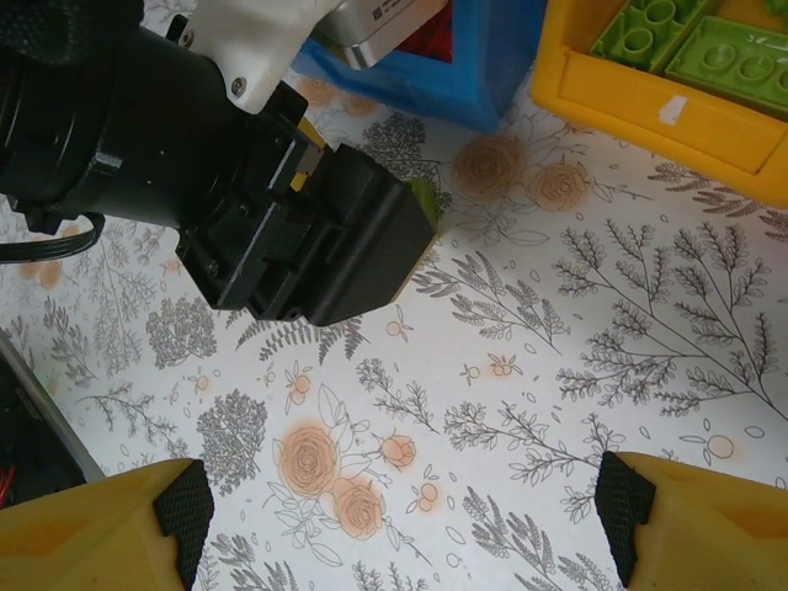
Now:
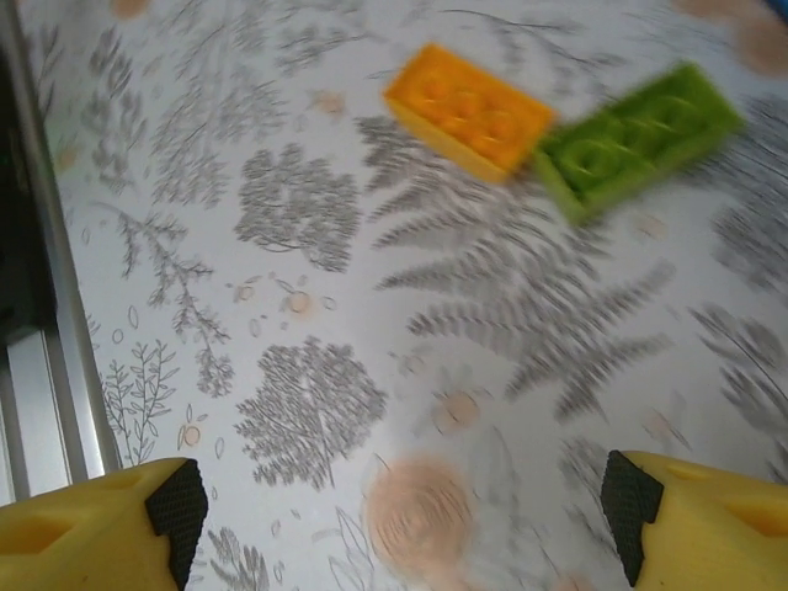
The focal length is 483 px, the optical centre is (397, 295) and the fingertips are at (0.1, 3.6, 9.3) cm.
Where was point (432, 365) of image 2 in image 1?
[278, 371]
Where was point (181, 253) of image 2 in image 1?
[134, 397]
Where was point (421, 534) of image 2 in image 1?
[313, 466]
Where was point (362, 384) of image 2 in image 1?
[251, 405]
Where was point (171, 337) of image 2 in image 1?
[148, 447]
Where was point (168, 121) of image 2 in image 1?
[97, 329]
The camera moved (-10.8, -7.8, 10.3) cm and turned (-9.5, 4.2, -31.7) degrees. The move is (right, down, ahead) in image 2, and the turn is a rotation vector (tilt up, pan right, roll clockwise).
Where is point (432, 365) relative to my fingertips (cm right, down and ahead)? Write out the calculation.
In image 1: (278, 371)
Lens distortion: small
Corrected for the turn = (278, 371) rotated by (9.5, -4.2, 31.7) degrees = (240, 210)
Shift in x = 240 - 432 = -192 px
Pixels from centre = 240 - 397 = -157 px
Depth = (focal length * move right - pixels from centre * move ahead) / shift = (483 * (-10.8) - (-157) * 10.3) / (-192) = (-5216.4 - (-1617.1)) / (-192) = -3599.3 / (-192) = 18.7 cm
Right of the camera = (x - centre x) * depth / focal length = (432 - 397) * 18.7 / 483 = 1.4 cm
Down from the camera = (y - centre y) * depth / focal length = (365 - 295) * 18.7 / 483 = 2.7 cm
Offset = (right, down, depth) - fingertips = (1.4, 2.7, 18.7) - (0.1, 3.6, 9.3) = (1.3, -0.9, 9.4) cm
Between the fingers? no
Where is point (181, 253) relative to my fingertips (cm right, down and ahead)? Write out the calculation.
In image 1: (134, 397)
Lens distortion: small
Corrected for the turn = (134, 397) rotated by (9.5, -4.2, 31.7) degrees = (93, 152)
Shift in y = 152 - 253 = -101 px
Pixels from centre = 152 - 295 = -143 px
Depth = (focal length * move down - pixels from centre * move ahead) / shift = (483 * (-7.8) - (-143) * 10.3) / (-101) = (-3767.4 - (-1472.9)) / (-101) = -2294.5 / (-101) = 22.7 cm
Right of the camera = (x - centre x) * depth / focal length = (181 - 397) * 22.7 / 483 = -10.2 cm
Down from the camera = (y - centre y) * depth / focal length = (253 - 295) * 22.7 / 483 = -2.0 cm
Offset = (right, down, depth) - fingertips = (-10.2, -2.0, 22.7) - (0.1, 3.6, 9.3) = (-10.3, -5.6, 13.4) cm
Between the fingers? no
